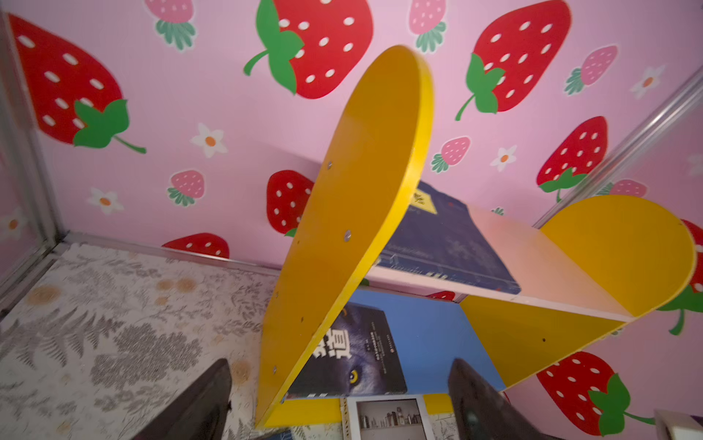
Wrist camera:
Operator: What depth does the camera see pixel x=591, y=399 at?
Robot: Roughly 58.4 cm.
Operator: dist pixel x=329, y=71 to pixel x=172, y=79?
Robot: Roughly 26.7 cm.
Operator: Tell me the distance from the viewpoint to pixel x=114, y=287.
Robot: Roughly 49.0 cm.
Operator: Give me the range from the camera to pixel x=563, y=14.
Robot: Roughly 43.4 cm.
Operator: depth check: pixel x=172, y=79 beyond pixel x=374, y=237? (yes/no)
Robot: Yes.
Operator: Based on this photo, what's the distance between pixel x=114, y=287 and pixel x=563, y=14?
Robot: Roughly 96.6 cm.
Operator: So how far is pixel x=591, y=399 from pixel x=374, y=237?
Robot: Roughly 79.2 cm.
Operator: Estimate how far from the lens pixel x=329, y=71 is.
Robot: Roughly 44.2 cm.
